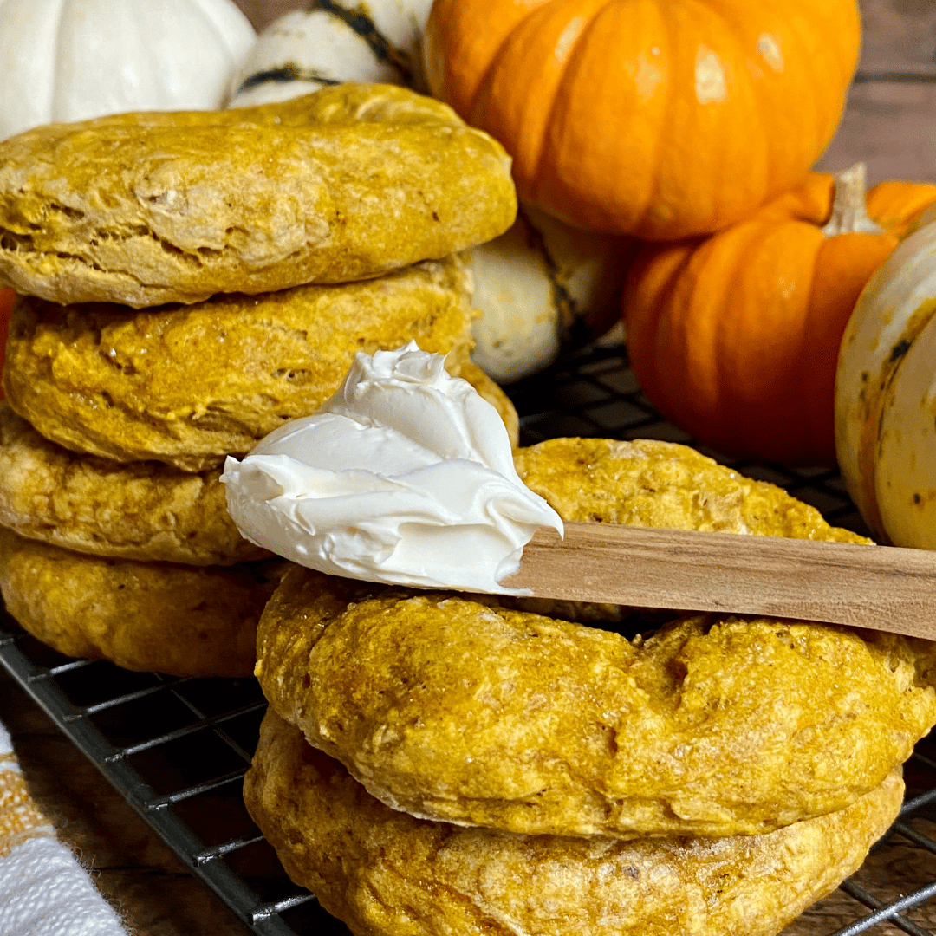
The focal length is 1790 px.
Is the separation between the swirl of frosting and the camera under 300 mm? Reply YES or NO.
YES

how far the pumpkin stem at 850,205 from the swirl of frosting at 393,482
In millimeters, please.
They're about 176 mm apart.

Which has the larger distance to the camera, the pumpkin stem or the surface at 903,726?
The pumpkin stem sits farther back.

